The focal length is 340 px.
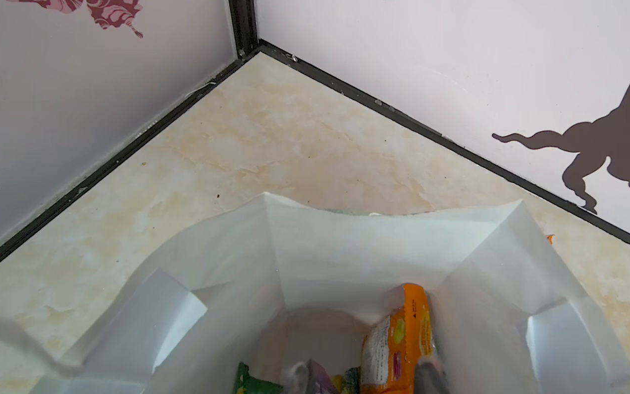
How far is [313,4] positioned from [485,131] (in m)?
0.330

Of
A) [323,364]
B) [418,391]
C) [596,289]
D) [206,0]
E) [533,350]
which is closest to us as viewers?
[418,391]

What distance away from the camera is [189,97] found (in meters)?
0.598

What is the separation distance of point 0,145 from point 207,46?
29.9 cm

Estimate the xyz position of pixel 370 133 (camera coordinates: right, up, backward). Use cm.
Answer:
(8.8, 9.3, -51.1)

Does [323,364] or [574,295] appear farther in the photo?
[323,364]

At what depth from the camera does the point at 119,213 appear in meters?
0.430

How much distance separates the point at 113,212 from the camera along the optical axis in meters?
0.431

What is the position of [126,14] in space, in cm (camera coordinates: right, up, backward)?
(-23.2, 21.5, -45.3)

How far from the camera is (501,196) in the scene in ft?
1.514

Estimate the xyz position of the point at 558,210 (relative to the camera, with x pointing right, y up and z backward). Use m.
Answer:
(0.361, -0.018, -0.451)

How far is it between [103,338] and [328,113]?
454mm

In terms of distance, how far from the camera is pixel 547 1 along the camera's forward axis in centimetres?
34.9

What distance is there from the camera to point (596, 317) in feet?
0.388

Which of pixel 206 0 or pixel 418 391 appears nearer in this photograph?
pixel 418 391

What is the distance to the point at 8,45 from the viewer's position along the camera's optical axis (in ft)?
1.228

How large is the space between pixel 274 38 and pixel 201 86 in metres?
0.150

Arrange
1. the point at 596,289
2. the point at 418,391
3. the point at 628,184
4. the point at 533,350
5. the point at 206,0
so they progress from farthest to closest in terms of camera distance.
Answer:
the point at 206,0 > the point at 628,184 > the point at 596,289 > the point at 533,350 > the point at 418,391

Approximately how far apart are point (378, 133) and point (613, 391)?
0.433 metres

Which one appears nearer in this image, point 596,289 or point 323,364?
point 323,364

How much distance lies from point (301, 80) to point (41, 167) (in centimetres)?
35.6

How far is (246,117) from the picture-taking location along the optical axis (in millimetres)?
515

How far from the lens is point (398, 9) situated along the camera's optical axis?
45.4 cm
